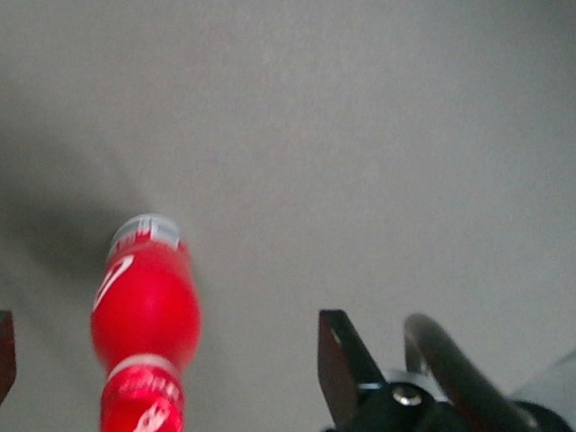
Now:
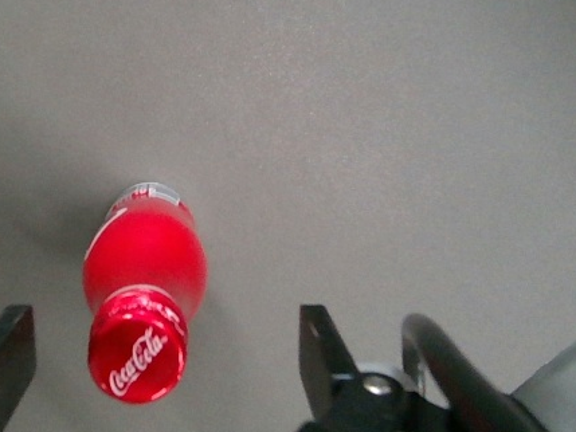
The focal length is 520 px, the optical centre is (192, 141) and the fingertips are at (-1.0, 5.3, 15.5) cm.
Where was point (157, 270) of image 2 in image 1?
[158, 337]
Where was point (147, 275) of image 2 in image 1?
[149, 344]
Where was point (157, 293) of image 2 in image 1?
[161, 371]
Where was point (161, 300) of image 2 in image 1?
[164, 380]
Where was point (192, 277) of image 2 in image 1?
[189, 334]
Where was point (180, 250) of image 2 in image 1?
[179, 310]
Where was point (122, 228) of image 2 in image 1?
[128, 286]
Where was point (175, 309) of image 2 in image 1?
[174, 381]
